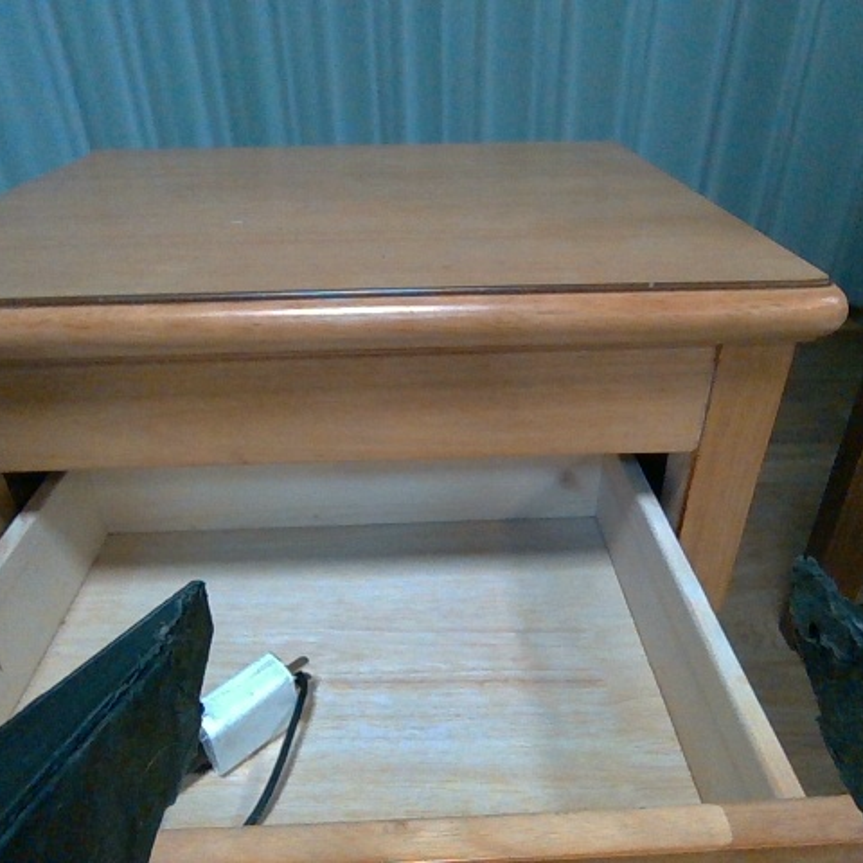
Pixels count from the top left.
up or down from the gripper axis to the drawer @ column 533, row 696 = down
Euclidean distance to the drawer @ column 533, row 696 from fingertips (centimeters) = 28
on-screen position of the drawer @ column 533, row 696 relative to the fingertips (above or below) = below
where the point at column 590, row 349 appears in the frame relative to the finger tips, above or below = above
